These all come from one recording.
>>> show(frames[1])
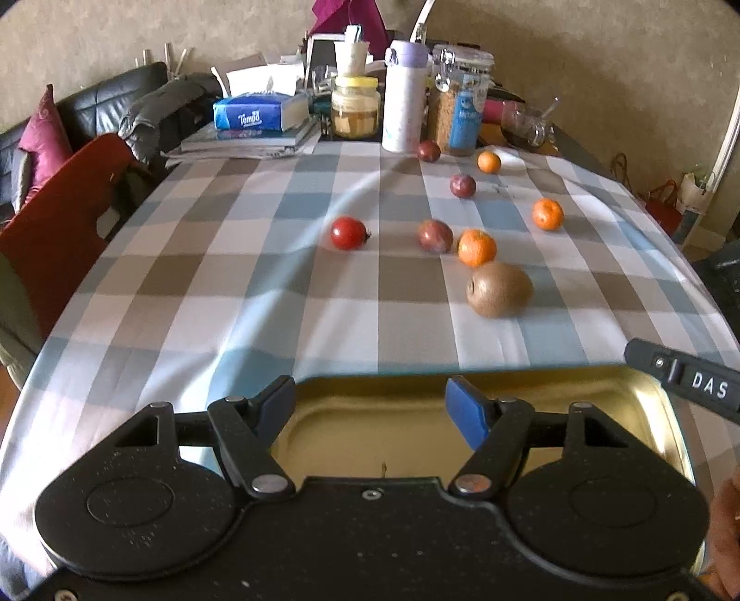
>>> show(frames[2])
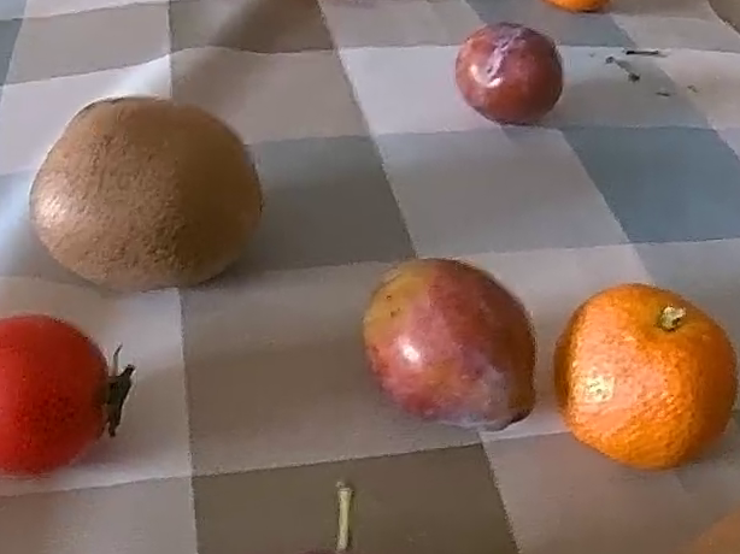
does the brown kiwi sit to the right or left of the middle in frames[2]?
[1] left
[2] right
1
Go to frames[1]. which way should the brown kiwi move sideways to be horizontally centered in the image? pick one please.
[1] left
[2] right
1
